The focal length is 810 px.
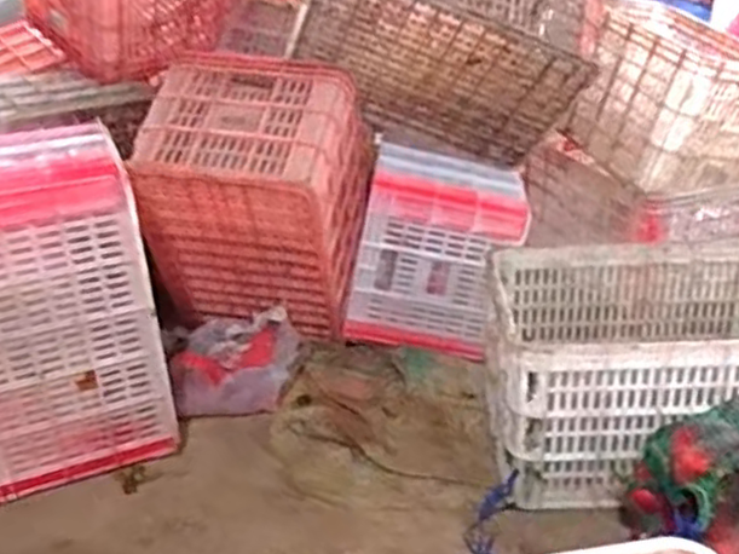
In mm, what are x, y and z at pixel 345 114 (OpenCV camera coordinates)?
(-41, -277, 1388)

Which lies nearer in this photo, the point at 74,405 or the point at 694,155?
the point at 74,405

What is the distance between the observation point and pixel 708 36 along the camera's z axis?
5.949 feet

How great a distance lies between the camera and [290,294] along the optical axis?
1.502 m

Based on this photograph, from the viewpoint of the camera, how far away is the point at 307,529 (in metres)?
1.201

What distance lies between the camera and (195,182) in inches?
51.64

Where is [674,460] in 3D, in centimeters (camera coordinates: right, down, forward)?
(36.6, 22.0, 95.9)

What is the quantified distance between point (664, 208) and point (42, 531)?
122.5 centimetres

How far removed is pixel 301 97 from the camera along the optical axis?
1.387 metres

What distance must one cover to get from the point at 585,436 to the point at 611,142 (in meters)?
0.715

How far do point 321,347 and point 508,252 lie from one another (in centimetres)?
42.6

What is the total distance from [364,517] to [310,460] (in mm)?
142

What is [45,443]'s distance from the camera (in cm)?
125.4

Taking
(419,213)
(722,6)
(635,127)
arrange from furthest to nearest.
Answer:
1. (722,6)
2. (635,127)
3. (419,213)

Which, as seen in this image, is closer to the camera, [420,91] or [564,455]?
[564,455]

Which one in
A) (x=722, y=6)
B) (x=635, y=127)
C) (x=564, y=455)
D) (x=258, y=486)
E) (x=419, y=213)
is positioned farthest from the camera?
(x=722, y=6)

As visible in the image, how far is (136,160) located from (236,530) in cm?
59.8

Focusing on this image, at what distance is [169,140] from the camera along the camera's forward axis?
130.9 centimetres

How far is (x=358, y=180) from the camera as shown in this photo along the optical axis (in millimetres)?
1507

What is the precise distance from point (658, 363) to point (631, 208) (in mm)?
585

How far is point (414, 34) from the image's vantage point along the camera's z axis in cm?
132.0

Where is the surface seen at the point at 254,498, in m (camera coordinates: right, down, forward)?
(-0.177, 0.343, 1.261)

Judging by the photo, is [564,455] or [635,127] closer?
[564,455]
